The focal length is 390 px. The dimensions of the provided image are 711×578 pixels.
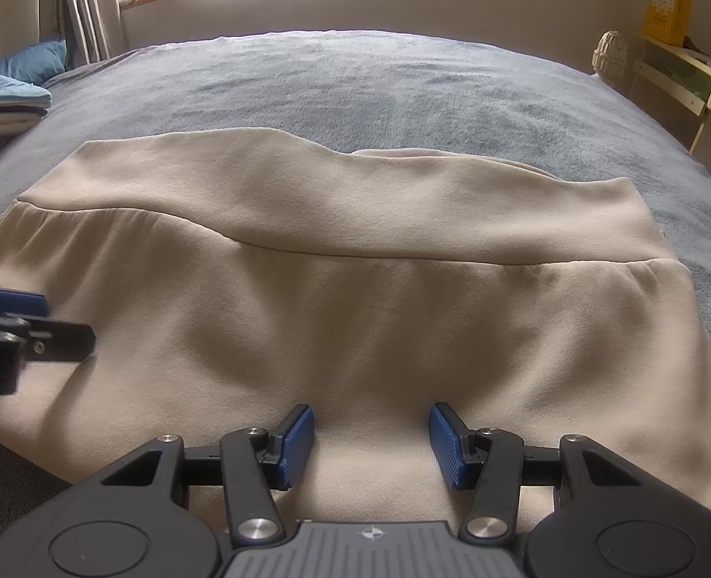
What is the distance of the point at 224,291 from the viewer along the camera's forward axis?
0.562ft

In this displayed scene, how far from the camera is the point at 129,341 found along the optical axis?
161 millimetres

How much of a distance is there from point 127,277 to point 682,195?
51.4cm

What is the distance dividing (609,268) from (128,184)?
0.903 feet

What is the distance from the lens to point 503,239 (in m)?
0.18

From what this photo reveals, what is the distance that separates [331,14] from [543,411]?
1534mm

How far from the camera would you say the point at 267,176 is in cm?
20.6

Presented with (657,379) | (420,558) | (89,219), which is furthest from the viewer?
(89,219)

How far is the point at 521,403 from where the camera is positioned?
14.5cm

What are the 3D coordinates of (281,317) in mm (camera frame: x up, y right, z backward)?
(-12, -33, -170)

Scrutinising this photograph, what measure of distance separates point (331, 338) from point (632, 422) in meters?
0.14

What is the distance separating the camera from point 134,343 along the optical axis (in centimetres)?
16.0

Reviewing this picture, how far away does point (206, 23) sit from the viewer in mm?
1241

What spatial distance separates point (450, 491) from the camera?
0.12 m

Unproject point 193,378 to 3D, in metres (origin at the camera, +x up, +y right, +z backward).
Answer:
(-0.037, -0.069, -0.152)

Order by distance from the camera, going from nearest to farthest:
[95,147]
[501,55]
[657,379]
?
[657,379] → [95,147] → [501,55]

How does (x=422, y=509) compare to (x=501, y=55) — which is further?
(x=501, y=55)

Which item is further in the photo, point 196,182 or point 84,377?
point 196,182

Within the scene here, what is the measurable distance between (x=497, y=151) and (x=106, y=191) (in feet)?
1.01

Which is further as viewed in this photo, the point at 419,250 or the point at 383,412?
the point at 419,250

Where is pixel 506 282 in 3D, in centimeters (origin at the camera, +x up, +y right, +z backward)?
(0.4, 7.0, -17.4)

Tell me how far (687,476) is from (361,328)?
6.58 inches

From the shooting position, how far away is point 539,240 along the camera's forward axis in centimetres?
18.3
